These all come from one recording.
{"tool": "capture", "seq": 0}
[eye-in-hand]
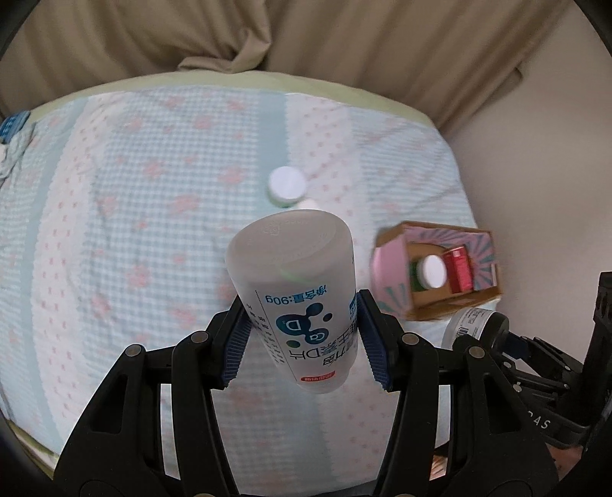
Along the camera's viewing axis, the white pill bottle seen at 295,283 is 3 inches out.
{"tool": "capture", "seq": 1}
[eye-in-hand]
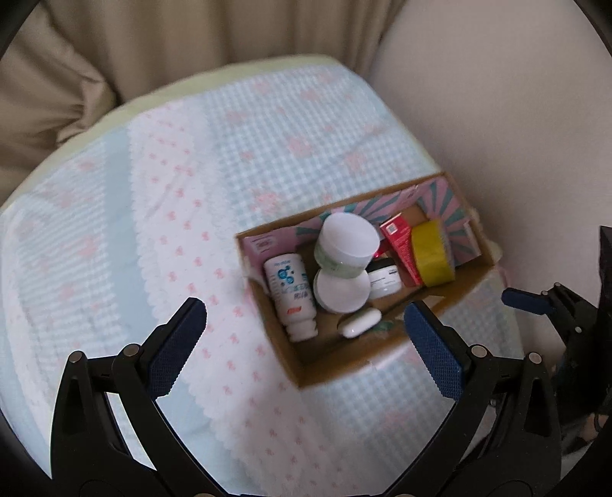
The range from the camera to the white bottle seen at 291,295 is 10 inches.
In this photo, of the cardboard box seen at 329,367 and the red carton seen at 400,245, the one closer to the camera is the cardboard box.
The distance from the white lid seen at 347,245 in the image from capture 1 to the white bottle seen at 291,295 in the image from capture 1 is 3 inches.
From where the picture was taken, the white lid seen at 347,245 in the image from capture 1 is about 10 inches away.
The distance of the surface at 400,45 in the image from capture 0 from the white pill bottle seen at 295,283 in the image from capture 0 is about 33 inches.
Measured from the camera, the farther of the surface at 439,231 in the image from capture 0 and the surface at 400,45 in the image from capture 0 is the surface at 400,45 in the image from capture 0.
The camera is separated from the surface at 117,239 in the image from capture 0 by 12 inches.
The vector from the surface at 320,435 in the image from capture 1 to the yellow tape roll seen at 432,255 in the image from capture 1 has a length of 12 inches.
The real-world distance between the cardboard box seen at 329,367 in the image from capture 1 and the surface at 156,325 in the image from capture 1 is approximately 10 inches.
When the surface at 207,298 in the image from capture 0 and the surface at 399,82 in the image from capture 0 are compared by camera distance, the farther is the surface at 399,82 in the image from capture 0.
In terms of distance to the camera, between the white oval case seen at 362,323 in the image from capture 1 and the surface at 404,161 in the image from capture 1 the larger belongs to the surface at 404,161 in the image from capture 1.
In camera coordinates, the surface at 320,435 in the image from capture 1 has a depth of 10 inches.
